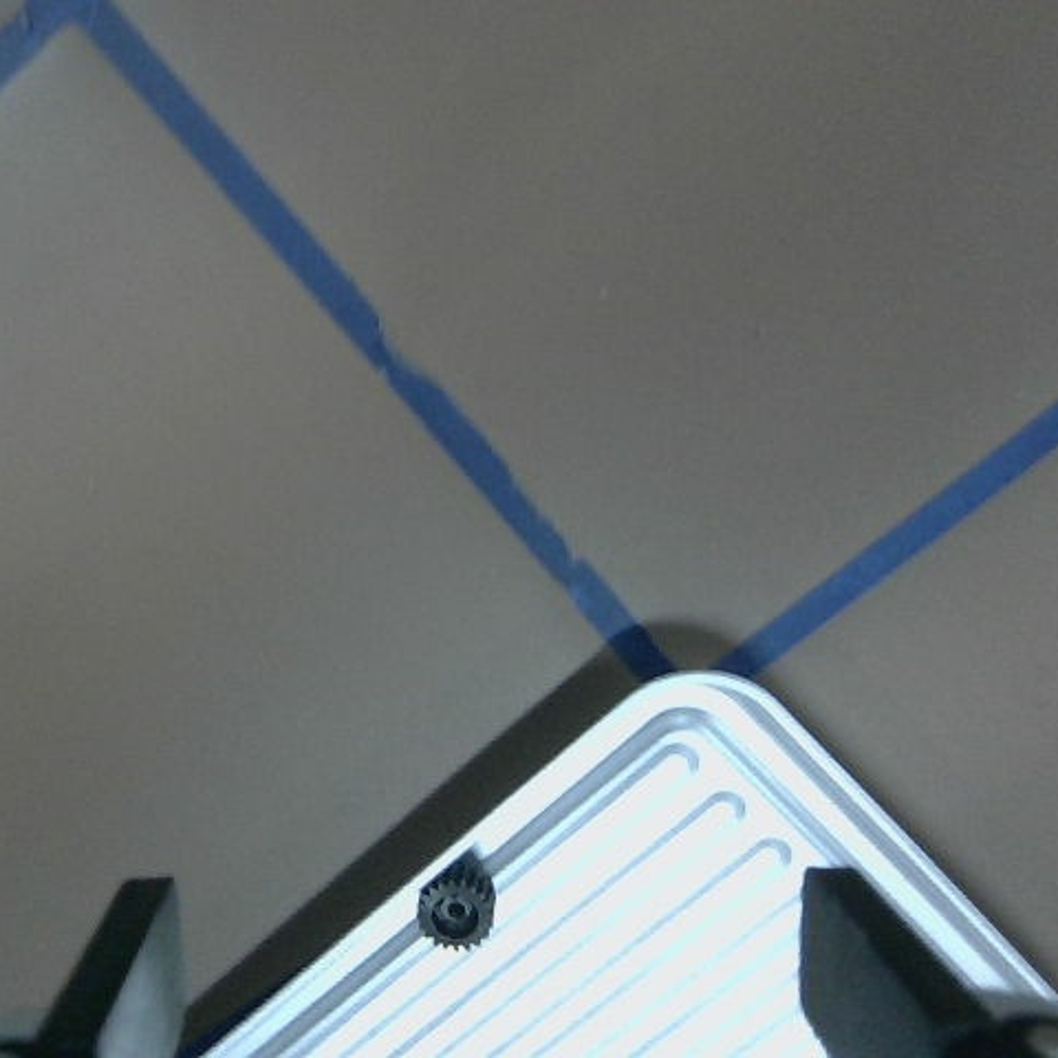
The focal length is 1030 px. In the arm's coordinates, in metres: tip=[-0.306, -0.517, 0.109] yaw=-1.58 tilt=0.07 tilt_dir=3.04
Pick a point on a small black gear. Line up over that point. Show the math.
Small black gear: at (459, 898)
Spot straight below the gripper: (454, 662)
Gap right in the image ≈ 0.001 m
Gap up in the image ≈ -0.069 m
Image right, in the arm's axes = (cos(yaw), sin(yaw)) = (cos(-1.58), sin(-1.58)) = (-0.009, -1.000)
Image up, in the arm's axes = (-sin(yaw), cos(yaw)) = (1.000, -0.009)
Move = gap right × image right + gap up × image up = 0.001 × (-0.009, -1.000) + (-0.069) × (1.000, -0.009) = (-0.069, 0.000) m
Goal = tip + move = (-0.306, -0.517) + (-0.069, 0.000) = (-0.375, -0.517) m
Distance to move = √((-0.069)² + 0.000²) = 0.069 m
Already lined up (within 0.02 m)? 0.069 ≥ 0.02, so no
